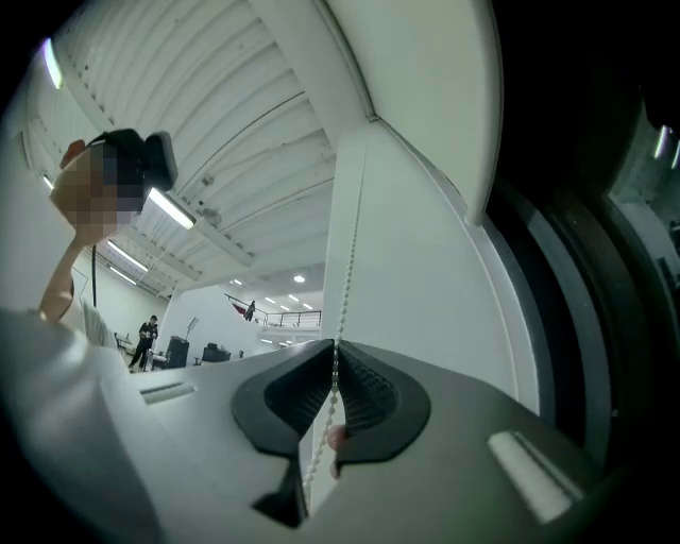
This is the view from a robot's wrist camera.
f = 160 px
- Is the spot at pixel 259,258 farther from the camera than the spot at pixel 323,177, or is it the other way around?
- the spot at pixel 259,258
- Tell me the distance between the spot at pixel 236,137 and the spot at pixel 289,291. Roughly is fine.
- 12ft
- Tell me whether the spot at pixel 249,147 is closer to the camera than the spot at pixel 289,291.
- yes
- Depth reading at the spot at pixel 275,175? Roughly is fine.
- 4ft
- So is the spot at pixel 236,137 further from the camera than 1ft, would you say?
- yes
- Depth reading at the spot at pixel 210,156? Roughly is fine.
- 3ft
